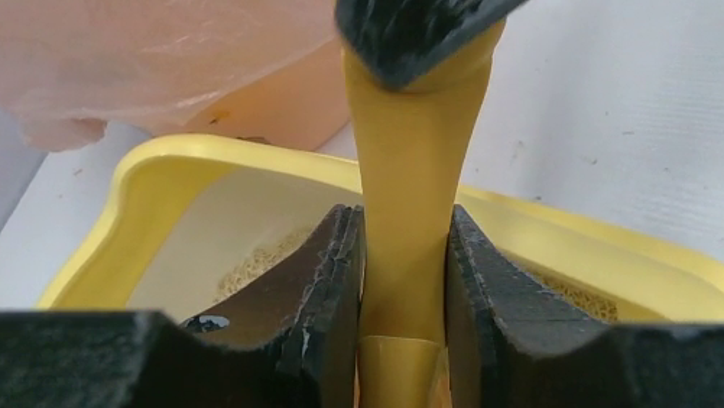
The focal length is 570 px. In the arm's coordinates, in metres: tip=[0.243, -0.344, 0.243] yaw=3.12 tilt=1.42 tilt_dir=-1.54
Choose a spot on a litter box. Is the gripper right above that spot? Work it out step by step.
Litter box: pixel (205, 210)
Spot straight below the gripper: (533, 363)
Error right in the image ≈ -0.193 m
Error up in the image ≈ 0.094 m
Image right, in the arm's axes = (cos(yaw), sin(yaw)) = (cos(3.12), sin(3.12)) = (-1.000, 0.022)
Image up, in the arm's axes = (-sin(yaw), cos(yaw)) = (-0.022, -1.000)
Move = error right × image right + error up × image up = -0.193 × (-1.000, 0.022) + 0.094 × (-0.022, -1.000) = (0.191, -0.098) m
Goal = tip + move = (0.243, -0.344) + (0.191, -0.098) = (0.434, -0.442) m
Length of the move = √(0.191² + (-0.098)²) = 0.215 m
Lined up (within 0.02 m)? 0.215 ≥ 0.02, so no
